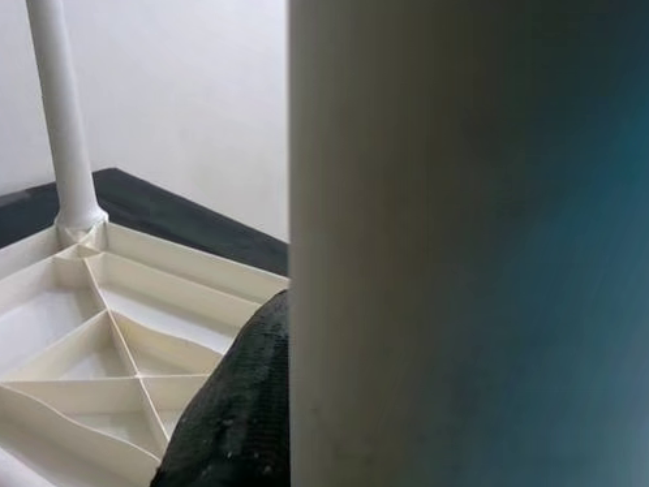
The distance between the lens and the surface at column 503, row 72 is 1.9 in.
The camera is separated from the surface at column 494, row 245 by 2.2 in.
The surface at column 620, row 34 has a depth from the camera of 1.8 in.
The picture puts the surface at column 600, row 110 at a depth of 1.9 in.
Along the camera's viewing axis, the surface at column 448, row 345 is 2.3 in out.
Along the camera's viewing axis, the surface at column 429, row 20 is 1.9 in out.
